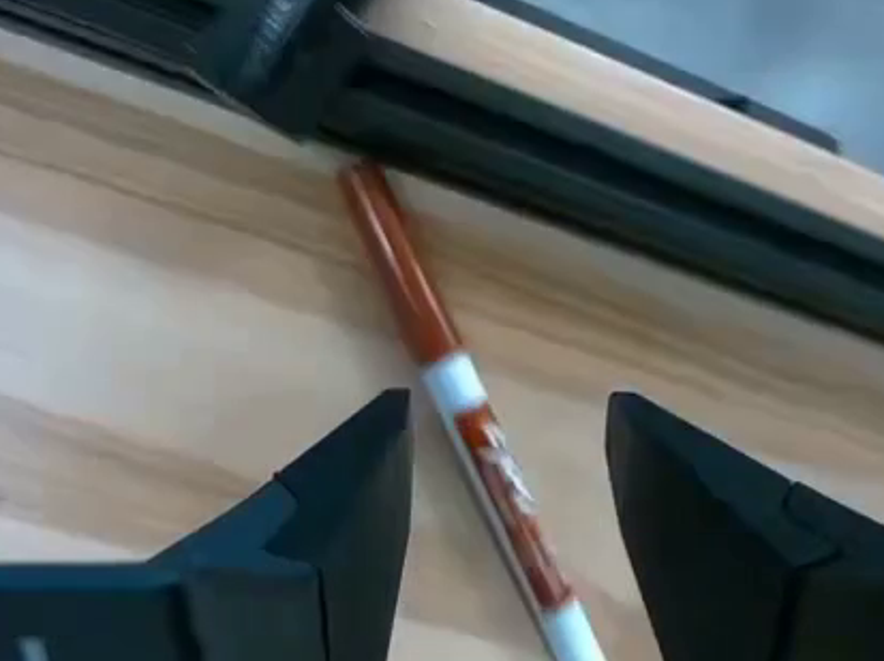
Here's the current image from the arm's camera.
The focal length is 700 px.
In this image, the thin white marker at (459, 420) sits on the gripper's left.
